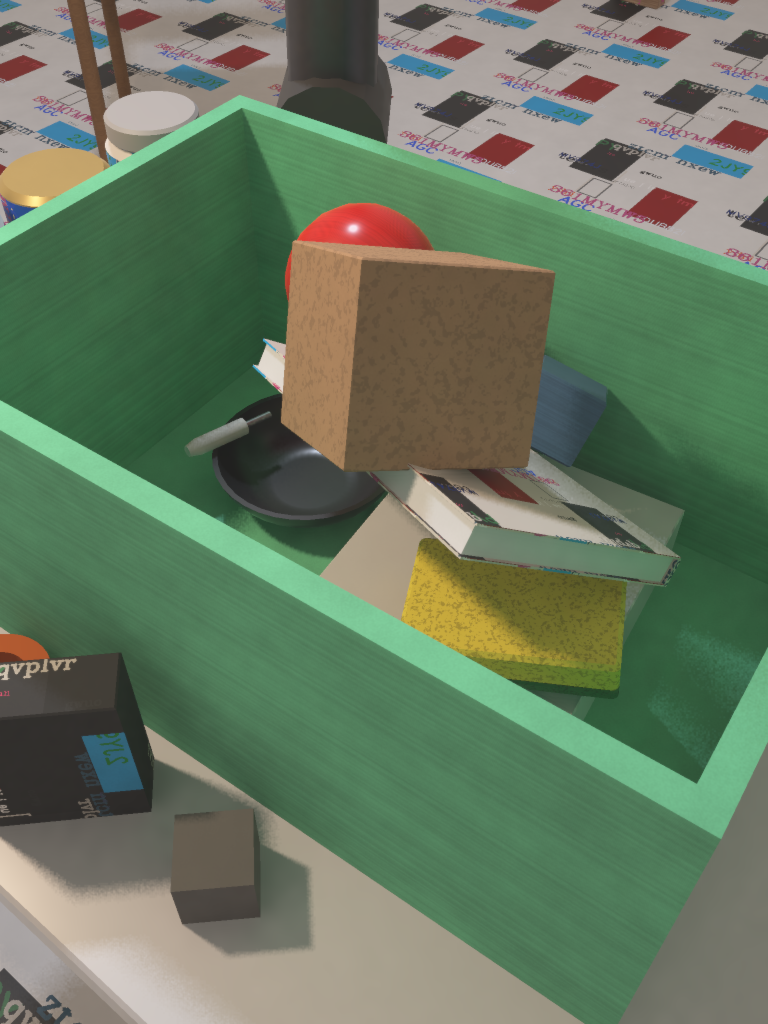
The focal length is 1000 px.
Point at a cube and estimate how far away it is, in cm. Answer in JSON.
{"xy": [565, 411], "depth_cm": 48.4}
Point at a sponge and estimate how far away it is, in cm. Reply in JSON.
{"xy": [521, 620], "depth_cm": 42.3}
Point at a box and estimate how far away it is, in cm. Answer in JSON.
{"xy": [413, 356], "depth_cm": 36.0}
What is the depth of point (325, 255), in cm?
37.2
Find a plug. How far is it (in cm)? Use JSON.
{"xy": [223, 435], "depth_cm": 55.4}
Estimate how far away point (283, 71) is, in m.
2.40
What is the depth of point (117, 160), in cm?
61.9
